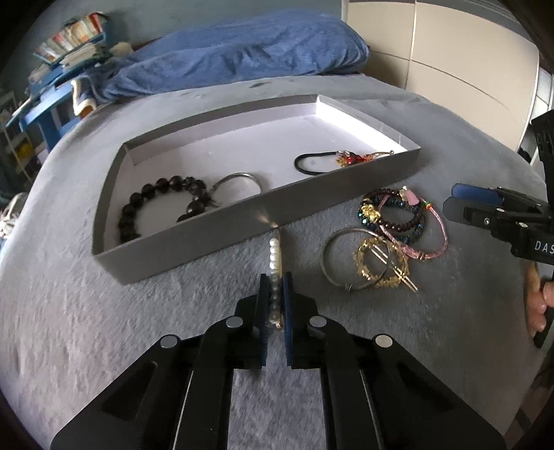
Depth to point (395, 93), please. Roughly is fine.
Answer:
54cm
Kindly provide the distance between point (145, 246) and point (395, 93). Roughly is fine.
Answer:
81cm
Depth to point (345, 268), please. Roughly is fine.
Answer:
13cm
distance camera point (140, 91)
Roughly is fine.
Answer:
60cm
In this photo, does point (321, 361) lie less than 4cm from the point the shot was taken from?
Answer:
No
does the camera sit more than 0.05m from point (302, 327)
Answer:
Yes
